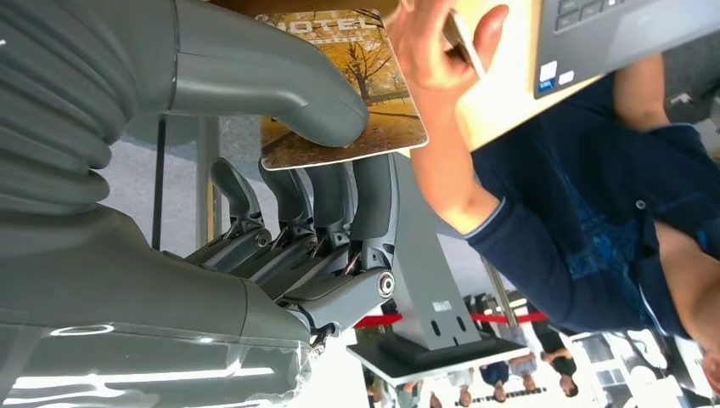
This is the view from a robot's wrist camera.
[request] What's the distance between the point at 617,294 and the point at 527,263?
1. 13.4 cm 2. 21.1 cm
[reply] 1. 13.4 cm
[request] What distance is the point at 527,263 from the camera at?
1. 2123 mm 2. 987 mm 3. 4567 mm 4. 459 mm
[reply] 4. 459 mm
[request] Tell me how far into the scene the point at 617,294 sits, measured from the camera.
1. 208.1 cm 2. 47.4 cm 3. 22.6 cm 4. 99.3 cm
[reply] 2. 47.4 cm
